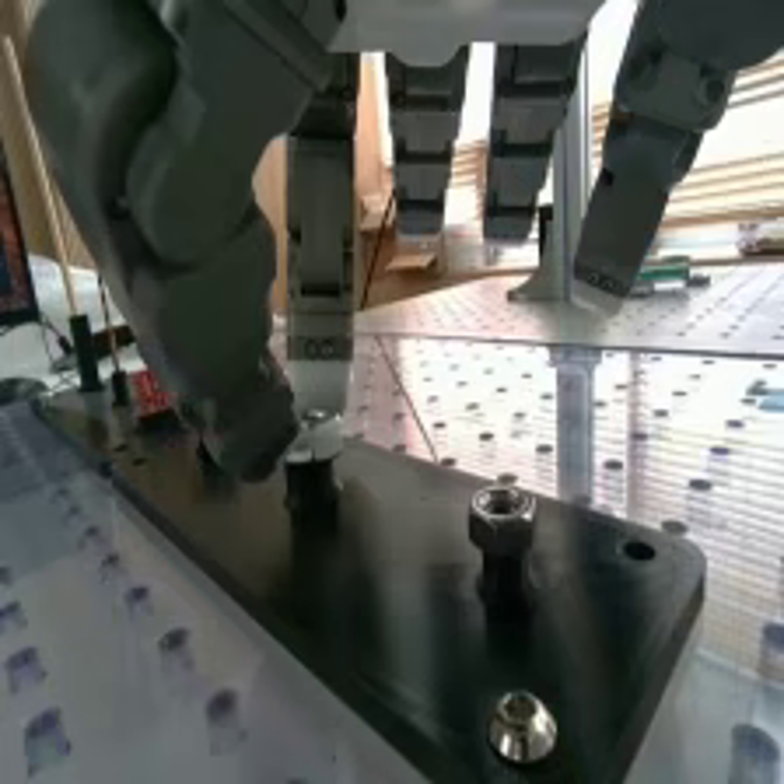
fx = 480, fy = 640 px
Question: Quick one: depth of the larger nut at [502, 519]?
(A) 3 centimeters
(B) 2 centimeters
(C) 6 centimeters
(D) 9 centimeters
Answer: D

